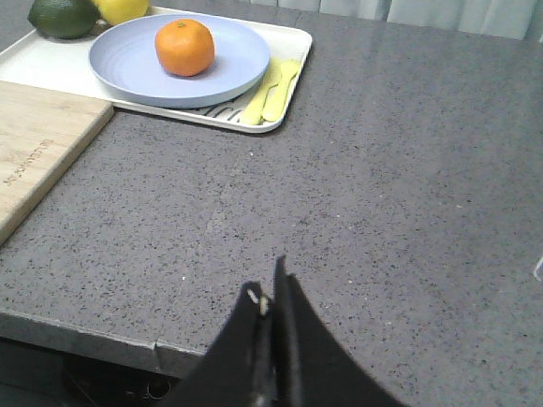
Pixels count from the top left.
(1) Locate the cream-white tray and estimate the distance from the camera (m).
Solution: <32, 65>, 0.59 metres
(2) Tell me the distance between the camera and the orange. [m] A rough figure will do. Digits only.
Solution: 0.54
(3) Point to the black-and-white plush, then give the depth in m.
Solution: No black-and-white plush visible.
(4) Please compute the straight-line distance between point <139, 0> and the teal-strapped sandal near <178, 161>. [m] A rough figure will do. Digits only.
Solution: No teal-strapped sandal in view.
(5) I want to know how far the pale lavender-blue plate near <239, 65> is from the camera. [m] A rough figure will do. Digits only.
Solution: 0.61
